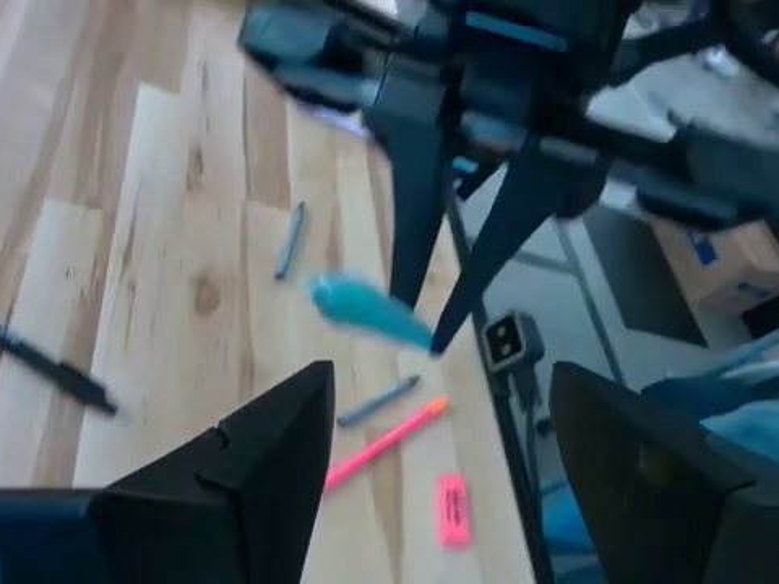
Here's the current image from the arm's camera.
To avoid crossing, the arm entering from the image's left edge should take which object, the grey pen at pixel x=409, y=382 or the dark pen at pixel x=64, y=373? the dark pen
Measured horizontally, which is nearer the right border of the photo: the dark pen at pixel x=64, y=373 or the grey pen at pixel x=409, y=382? the grey pen
